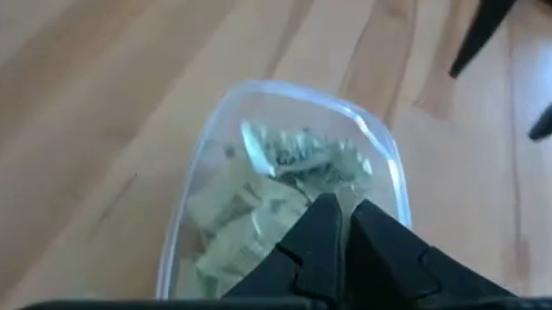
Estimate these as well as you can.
The difference in camera distance, the surface at (481, 173) minus the surface at (220, 123), is 4in.
Between the surface at (248, 21) and the surface at (102, 105), the lens is nearest to the surface at (102, 105).
In the comparison between the surface at (550, 76) and the surface at (331, 29), the closer to the camera is the surface at (331, 29).
The distance of the surface at (248, 21) from the surface at (481, 173) is about 8in.
The estimated distance from the surface at (331, 29) to the surface at (389, 124) is 4in.
